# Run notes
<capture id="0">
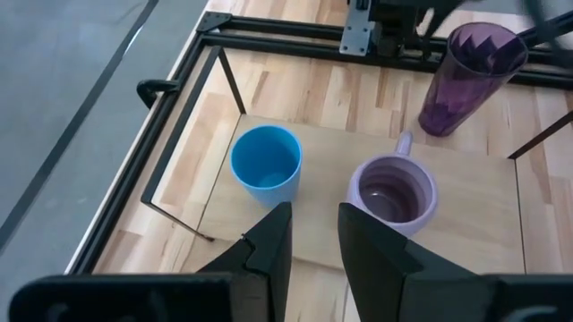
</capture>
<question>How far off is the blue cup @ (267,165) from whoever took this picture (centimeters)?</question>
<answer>From the lens, the blue cup @ (267,165) is about 39.5 cm away.</answer>
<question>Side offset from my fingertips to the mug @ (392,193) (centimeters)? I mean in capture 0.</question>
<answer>The horizontal offset in the image from the tool tip to the mug @ (392,193) is 11.4 cm right.</answer>
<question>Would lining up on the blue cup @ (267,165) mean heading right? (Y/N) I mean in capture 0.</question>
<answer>N</answer>
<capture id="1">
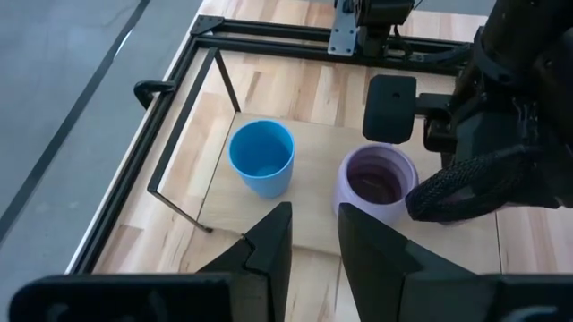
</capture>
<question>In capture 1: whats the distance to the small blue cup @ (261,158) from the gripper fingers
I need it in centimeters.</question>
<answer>Measured from the fingertips, the small blue cup @ (261,158) is 31.5 cm away.</answer>
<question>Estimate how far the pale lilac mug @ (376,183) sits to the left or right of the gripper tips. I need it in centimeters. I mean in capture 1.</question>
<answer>The lateral offset of the pale lilac mug @ (376,183) from the gripper fingertips is 10.5 cm right.</answer>
